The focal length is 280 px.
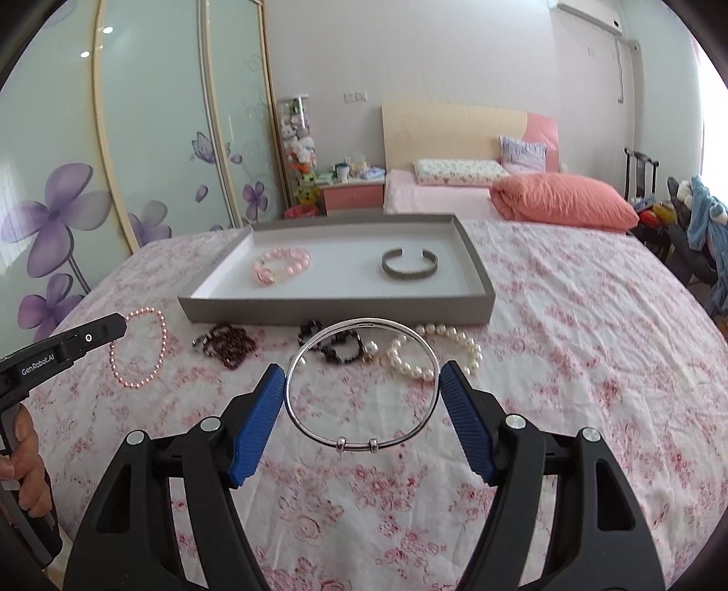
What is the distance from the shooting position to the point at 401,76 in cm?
166.3

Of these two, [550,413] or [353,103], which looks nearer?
[550,413]

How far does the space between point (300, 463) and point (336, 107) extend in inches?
92.43

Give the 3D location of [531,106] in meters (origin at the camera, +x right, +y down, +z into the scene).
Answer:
(1.388, -1.562, 1.611)

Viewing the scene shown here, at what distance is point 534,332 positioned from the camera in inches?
8.86

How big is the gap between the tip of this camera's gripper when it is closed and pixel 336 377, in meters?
0.09

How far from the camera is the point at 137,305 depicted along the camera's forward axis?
32.6 cm

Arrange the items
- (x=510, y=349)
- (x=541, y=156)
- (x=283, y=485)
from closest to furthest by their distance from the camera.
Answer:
(x=283, y=485) < (x=510, y=349) < (x=541, y=156)

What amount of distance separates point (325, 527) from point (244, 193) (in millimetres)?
1889

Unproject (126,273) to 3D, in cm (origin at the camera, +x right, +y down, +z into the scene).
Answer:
(-49.9, -4.6, 43.4)

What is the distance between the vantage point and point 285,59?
5.298 ft

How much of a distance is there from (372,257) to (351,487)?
0.910 ft

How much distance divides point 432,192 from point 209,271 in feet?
4.93

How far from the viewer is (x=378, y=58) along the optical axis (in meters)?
1.59

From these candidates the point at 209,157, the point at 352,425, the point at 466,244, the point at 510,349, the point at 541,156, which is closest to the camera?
the point at 352,425

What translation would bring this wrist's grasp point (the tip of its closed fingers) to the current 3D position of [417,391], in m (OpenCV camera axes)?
(0.038, 0.034, 0.066)

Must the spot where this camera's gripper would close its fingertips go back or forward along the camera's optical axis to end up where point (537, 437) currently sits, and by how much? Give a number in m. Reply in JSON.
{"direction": "back", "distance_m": 0.068}

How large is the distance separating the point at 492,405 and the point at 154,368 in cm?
29.8

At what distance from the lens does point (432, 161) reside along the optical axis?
73.52 inches

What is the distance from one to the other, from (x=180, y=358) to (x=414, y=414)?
230 millimetres

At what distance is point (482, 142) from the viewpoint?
5.996ft

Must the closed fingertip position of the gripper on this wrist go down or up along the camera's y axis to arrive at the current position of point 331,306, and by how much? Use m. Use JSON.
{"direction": "up", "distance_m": 0.027}

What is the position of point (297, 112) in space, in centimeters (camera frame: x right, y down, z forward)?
(-49.7, -137.9, 175.5)

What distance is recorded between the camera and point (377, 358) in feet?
0.74

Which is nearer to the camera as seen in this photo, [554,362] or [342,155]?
[554,362]

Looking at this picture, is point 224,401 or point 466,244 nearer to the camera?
point 224,401

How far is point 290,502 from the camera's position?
0.13 meters
